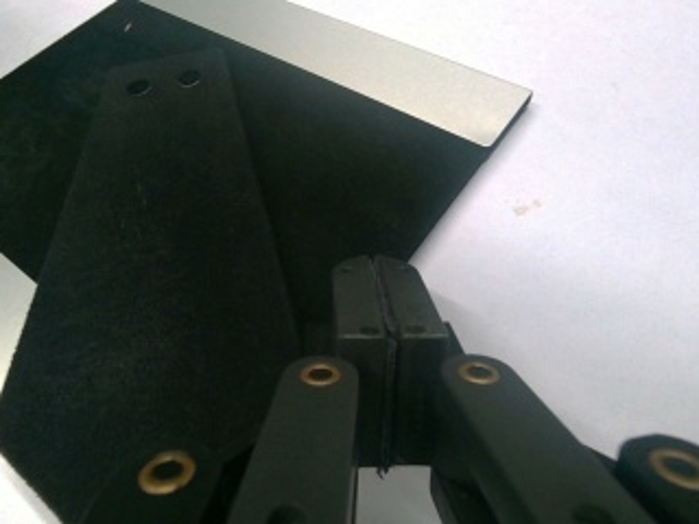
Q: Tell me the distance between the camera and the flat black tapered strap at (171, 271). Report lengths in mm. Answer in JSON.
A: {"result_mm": 94}
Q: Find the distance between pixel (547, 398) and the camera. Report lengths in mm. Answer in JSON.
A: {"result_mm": 106}
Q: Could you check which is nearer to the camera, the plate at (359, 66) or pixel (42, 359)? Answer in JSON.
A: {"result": "pixel (42, 359)"}
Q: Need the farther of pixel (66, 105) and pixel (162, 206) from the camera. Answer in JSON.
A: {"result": "pixel (66, 105)"}
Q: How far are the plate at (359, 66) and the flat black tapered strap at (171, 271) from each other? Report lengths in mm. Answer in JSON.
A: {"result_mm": 103}
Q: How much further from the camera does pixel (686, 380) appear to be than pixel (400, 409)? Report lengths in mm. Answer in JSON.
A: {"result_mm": 32}
